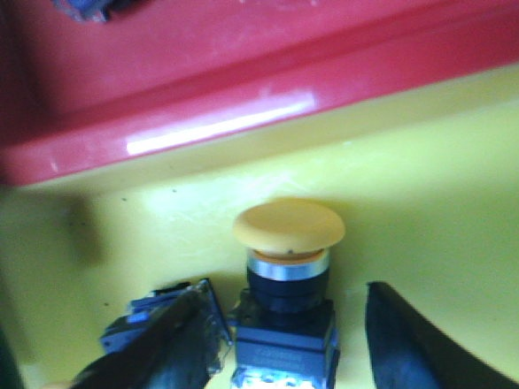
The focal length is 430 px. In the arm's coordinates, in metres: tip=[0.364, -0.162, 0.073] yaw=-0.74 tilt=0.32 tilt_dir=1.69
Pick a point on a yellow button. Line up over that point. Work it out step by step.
Yellow button: pixel (288, 227)
Going straight down, the gripper lands at: (310, 281)
Gap right in the picture ≈ -0.008 m
Gap up in the picture ≈ 0.019 m
Picture right, in the arm's axes = (cos(yaw), sin(yaw)) = (cos(-0.74), sin(-0.74)) = (0.738, -0.674)
Picture up, in the arm's axes = (-sin(yaw), cos(yaw)) = (0.674, 0.738)
Move = gap right × picture right + gap up × picture up = -0.008 × (0.738, -0.674) + 0.019 × (0.674, 0.738) = (0.007, 0.019) m
Goal = tip + move = (0.364, -0.162) + (0.007, 0.019) = (0.371, -0.143) m
Length of the move = √(0.007² + 0.019²) = 0.02025 m
Lined up to begin with (within 0.02 m)? 0.02025 ≥ 0.02, so no
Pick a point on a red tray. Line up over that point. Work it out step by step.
Red tray: pixel (178, 72)
Going straight down, the gripper lands at: (310, 281)
Gap right in the picture ≈ -0.053 m
Gap up in the picture ≈ 0.075 m
Picture right, in the arm's axes = (cos(yaw), sin(yaw)) = (cos(-0.74), sin(-0.74)) = (0.738, -0.674)
Picture up, in the arm's axes = (-sin(yaw), cos(yaw)) = (0.674, 0.738)
Move = gap right × picture right + gap up × picture up = -0.053 × (0.738, -0.674) + 0.075 × (0.674, 0.738) = (0.011, 0.091) m
Goal = tip + move = (0.364, -0.162) + (0.011, 0.091) = (0.375, -0.071) m
Length of the move = √(0.011² + 0.091²) = 0.092 m
Lined up to begin with (within 0.02 m)? 0.092 ≥ 0.02, so no
